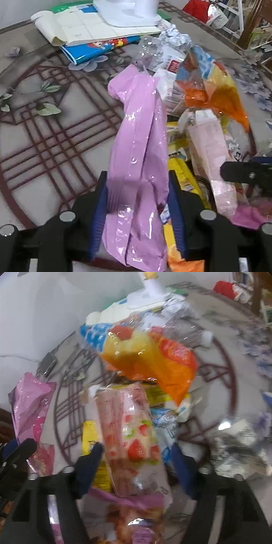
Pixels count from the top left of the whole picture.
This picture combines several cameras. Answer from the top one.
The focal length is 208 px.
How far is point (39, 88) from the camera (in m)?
0.316
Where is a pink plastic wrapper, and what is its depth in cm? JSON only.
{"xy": [137, 156], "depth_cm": 11.5}
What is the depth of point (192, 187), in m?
0.222
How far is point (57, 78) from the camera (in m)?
0.337
